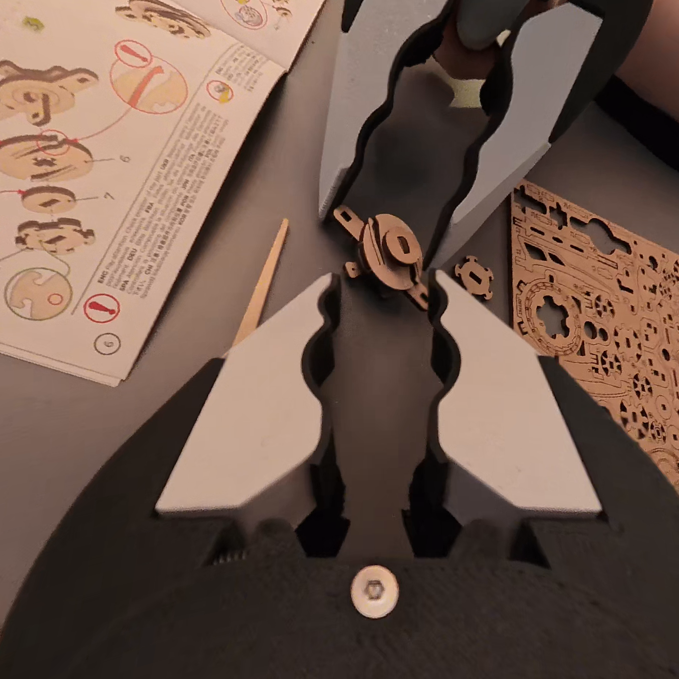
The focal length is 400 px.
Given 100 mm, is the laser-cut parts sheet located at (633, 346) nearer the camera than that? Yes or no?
No
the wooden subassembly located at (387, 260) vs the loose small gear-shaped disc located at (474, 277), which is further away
The loose small gear-shaped disc
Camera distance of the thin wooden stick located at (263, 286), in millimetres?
146 mm
